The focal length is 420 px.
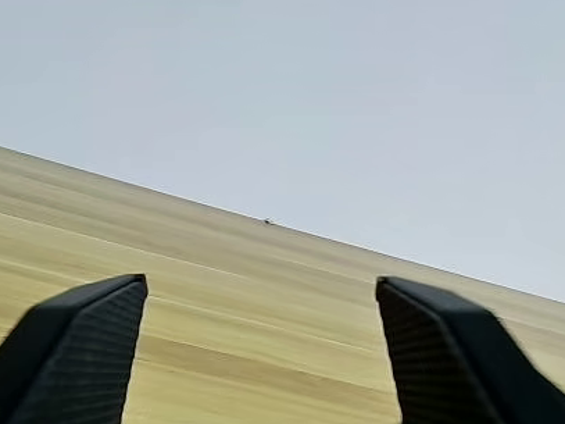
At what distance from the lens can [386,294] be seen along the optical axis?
0.313ft

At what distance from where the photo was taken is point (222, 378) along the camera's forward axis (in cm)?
29.9

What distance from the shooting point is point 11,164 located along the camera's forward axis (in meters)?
0.642

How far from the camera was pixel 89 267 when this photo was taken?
39.4 centimetres

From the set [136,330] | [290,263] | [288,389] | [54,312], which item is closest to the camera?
[54,312]

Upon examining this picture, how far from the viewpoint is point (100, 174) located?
2.376 feet

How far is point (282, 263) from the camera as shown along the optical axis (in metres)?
0.609

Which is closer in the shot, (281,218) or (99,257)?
(99,257)

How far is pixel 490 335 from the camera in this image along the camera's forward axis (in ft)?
0.222

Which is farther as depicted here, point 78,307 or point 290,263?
point 290,263

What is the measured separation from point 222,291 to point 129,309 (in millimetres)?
366

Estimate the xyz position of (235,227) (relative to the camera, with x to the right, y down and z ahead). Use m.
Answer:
(-0.081, 0.027, 0.714)

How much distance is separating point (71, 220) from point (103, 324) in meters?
0.482

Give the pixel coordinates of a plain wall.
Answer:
(351,50)

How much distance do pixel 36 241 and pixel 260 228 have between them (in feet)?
1.334

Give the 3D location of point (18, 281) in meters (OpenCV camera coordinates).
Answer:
(-0.218, 0.057, 0.328)

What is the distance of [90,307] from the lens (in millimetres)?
70

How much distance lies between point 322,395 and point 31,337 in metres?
0.297
